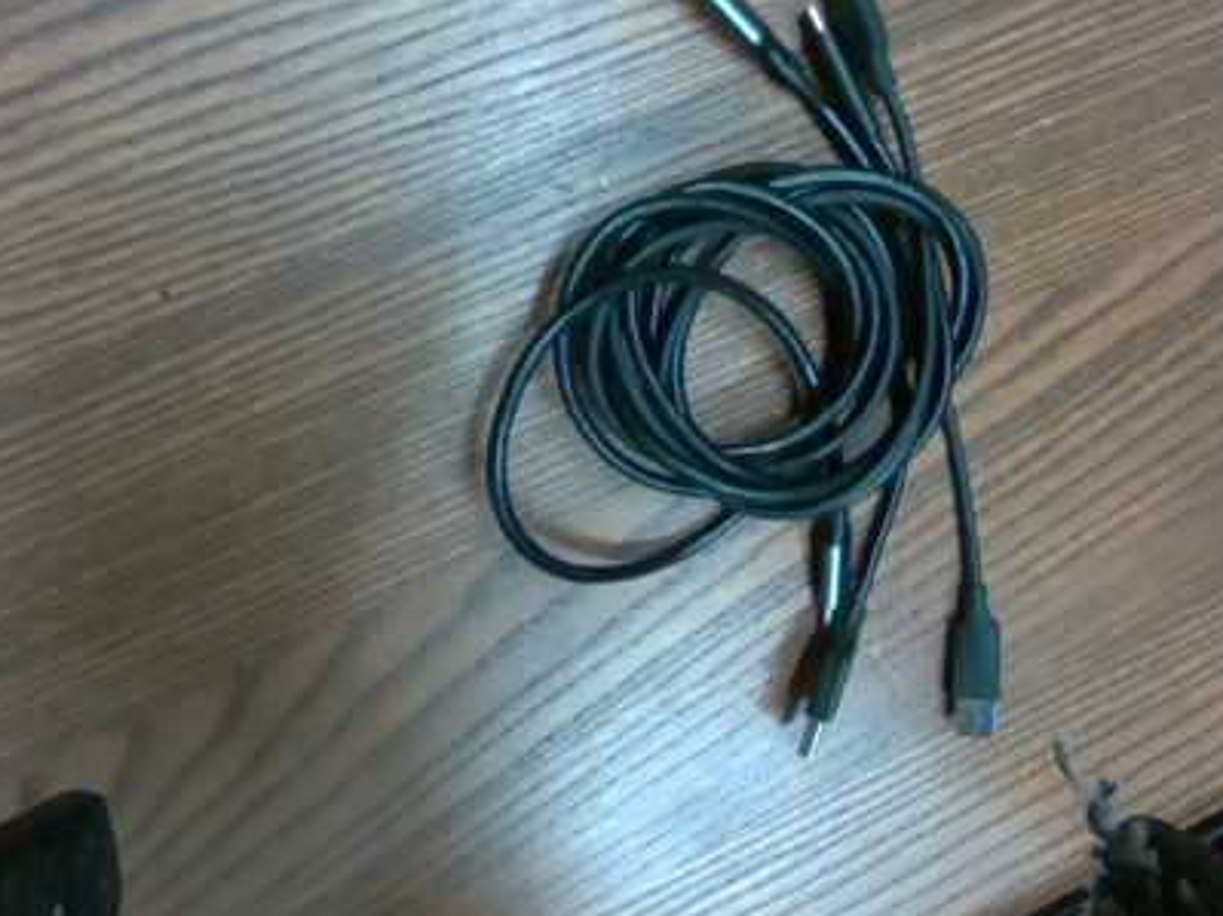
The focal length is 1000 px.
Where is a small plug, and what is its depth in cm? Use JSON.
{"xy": [973, 632], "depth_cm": 30.9}
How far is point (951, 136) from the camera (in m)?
0.28
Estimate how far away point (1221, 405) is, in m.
0.32
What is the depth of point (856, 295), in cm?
26.3
